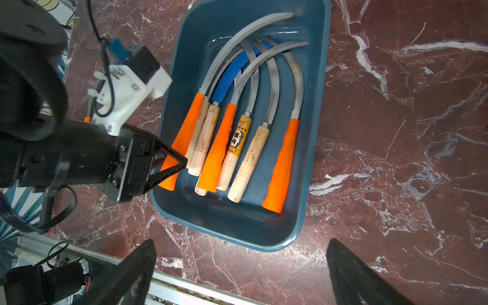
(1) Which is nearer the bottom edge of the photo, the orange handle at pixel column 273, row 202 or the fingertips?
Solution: The fingertips are nearer the bottom of the photo than the orange handle at pixel column 273, row 202.
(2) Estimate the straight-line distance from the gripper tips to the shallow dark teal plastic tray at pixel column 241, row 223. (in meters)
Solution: The fingertips are 0.195 m from the shallow dark teal plastic tray at pixel column 241, row 223.
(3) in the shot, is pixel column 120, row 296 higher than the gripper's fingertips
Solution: No.
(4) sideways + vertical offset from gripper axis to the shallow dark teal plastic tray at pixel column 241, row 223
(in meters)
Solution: The sideways and vertical offset from the gripper's axis to the shallow dark teal plastic tray at pixel column 241, row 223 is 0.002 m to the right and 0.137 m down.
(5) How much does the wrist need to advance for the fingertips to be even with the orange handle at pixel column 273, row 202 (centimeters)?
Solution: 14.7 cm in the pointing direction.
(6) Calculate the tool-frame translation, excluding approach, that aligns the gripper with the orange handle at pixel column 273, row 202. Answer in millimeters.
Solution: In the gripper's own frame, pointing the fingers straight at the orange handle at pixel column 273, row 202 calls for a shift of 52 mm to the right and 103 mm down.
